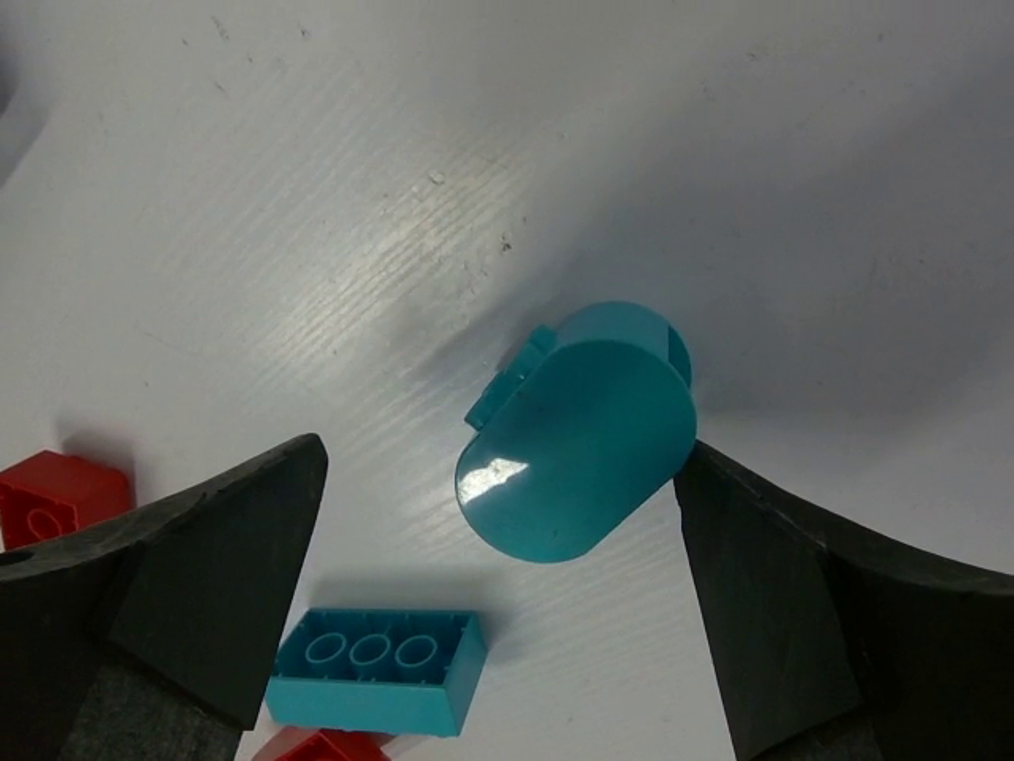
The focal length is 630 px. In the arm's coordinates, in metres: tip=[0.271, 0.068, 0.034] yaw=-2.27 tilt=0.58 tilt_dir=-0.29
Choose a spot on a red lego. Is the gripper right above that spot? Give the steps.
Red lego: at (54, 495)
Spot straight below the gripper: (497, 454)
Error right in the picture ≈ -0.149 m
Error up in the picture ≈ -0.034 m
Picture right, in the arm's axes = (cos(yaw), sin(yaw)) = (cos(-2.27), sin(-2.27)) = (-0.644, -0.765)
Picture up, in the arm's axes = (-sin(yaw), cos(yaw)) = (0.765, -0.644)
Move = error right × picture right + error up × picture up = -0.149 × (-0.644, -0.765) + (-0.034) × (0.765, -0.644) = (0.070, 0.136) m
Target = tip + move = (0.271, 0.068) + (0.070, 0.136) = (0.341, 0.204) m
Distance to move = √(0.070² + 0.136²) = 0.153 m
Lined up (within 0.02 m)? 0.153 ≥ 0.02, so no
